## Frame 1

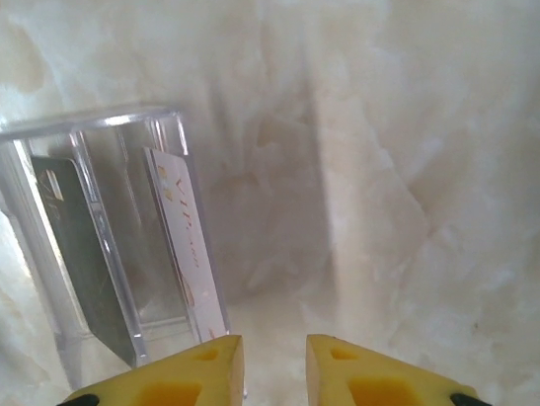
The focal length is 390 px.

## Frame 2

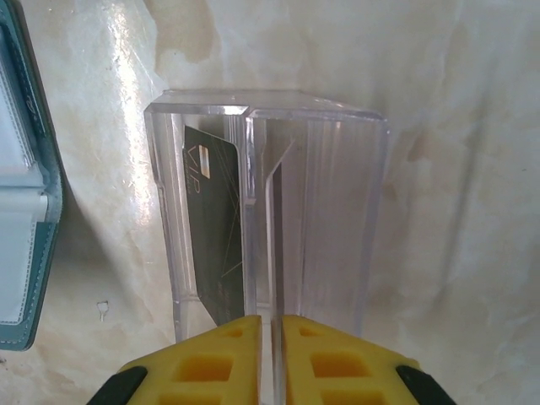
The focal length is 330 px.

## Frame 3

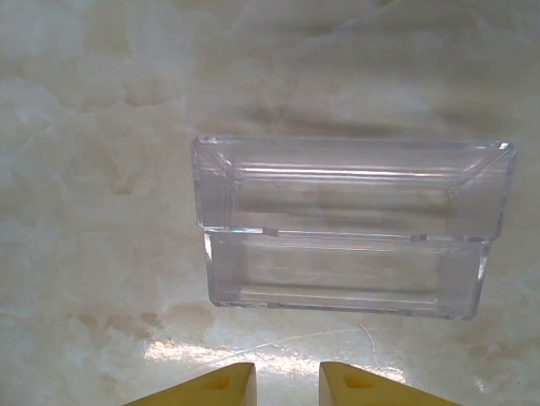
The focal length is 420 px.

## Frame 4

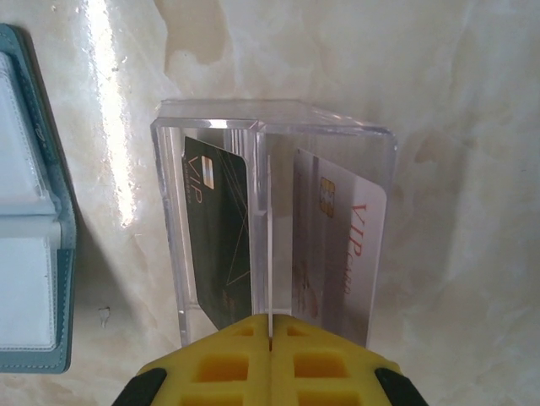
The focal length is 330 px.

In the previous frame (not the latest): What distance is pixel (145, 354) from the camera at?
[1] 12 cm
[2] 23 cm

2

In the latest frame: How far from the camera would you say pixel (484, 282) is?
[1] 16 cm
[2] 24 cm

1

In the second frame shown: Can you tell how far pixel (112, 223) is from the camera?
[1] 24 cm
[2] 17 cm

2

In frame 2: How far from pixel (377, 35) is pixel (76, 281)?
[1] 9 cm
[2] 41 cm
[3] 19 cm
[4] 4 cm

3

